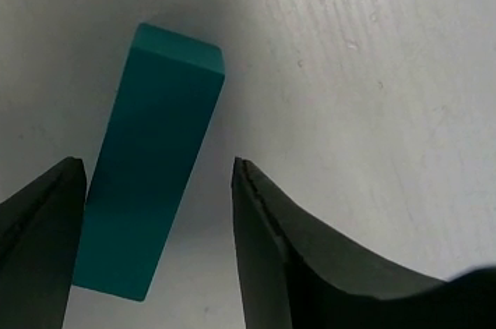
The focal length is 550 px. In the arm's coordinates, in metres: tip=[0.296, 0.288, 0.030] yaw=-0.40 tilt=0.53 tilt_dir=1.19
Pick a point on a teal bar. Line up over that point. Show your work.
Teal bar: at (172, 80)
Where the gripper would land: (157, 173)
Error right in the image ~ 0.004 m
Error up in the image ~ 0.028 m
Image right, in the arm's axes = (cos(yaw), sin(yaw)) = (cos(-0.40), sin(-0.40)) = (0.921, -0.389)
Image up, in the arm's axes = (-sin(yaw), cos(yaw)) = (0.389, 0.921)
Move = error right * image right + error up * image up = 0.004 * (0.921, -0.389) + 0.028 * (0.389, 0.921) = (0.015, 0.024) m
Target = tip + move = (0.296, 0.288) + (0.015, 0.024) = (0.311, 0.312) m
Distance to move = sqrt(0.015**2 + 0.024**2) = 0.028 m
Lined up before the move (within 0.02 m)? 0.028 >= 0.02, so no
